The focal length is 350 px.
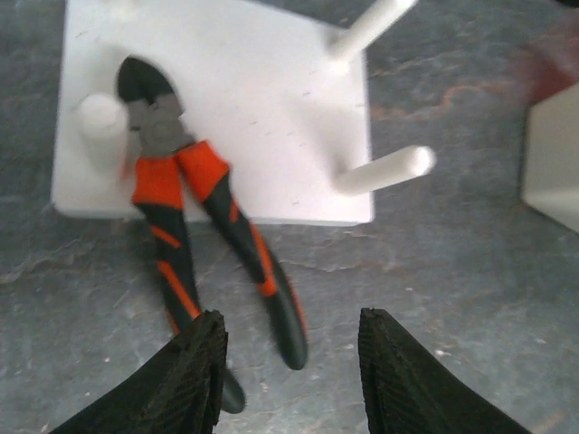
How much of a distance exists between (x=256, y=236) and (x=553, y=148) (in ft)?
0.818

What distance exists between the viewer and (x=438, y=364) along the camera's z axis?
0.068 metres

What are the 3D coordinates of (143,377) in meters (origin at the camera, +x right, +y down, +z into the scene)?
(-0.028, 0.029, 0.064)

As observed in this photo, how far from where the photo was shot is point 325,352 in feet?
0.647

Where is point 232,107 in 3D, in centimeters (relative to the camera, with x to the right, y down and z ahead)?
(-3.2, -5.9, 18.3)

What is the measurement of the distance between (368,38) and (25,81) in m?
0.170

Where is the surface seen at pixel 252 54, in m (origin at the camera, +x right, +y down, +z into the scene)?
(-0.023, -0.091, 0.193)

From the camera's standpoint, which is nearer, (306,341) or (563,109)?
(306,341)

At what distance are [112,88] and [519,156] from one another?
0.312 m

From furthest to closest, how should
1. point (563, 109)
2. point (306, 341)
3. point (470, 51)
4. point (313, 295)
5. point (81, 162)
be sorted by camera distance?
1. point (470, 51)
2. point (563, 109)
3. point (313, 295)
4. point (306, 341)
5. point (81, 162)

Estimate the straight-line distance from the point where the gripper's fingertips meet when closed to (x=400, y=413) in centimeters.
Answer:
3.3

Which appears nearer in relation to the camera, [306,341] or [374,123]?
[306,341]

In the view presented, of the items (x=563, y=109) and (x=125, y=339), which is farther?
(x=563, y=109)

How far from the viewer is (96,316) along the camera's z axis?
15.4cm

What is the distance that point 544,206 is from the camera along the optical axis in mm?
293

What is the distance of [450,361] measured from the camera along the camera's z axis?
9.21 inches

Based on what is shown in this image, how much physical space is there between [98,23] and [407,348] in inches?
7.32

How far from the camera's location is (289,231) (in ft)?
0.656

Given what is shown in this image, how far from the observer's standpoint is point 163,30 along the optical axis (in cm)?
17.4

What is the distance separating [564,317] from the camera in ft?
0.964

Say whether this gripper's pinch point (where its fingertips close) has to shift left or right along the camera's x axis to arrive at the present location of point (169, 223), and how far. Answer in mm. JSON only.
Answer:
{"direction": "left", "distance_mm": 54}

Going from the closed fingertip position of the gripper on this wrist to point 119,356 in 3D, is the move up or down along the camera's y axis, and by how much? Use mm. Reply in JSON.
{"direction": "down", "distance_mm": 27}

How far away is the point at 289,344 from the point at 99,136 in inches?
4.88

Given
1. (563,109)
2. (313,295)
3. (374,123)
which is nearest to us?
(313,295)

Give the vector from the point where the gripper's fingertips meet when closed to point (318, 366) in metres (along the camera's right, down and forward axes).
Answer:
(0.013, 0.047, 0.099)

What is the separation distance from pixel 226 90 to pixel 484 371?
250 millimetres

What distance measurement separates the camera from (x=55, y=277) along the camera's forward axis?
15.0 cm
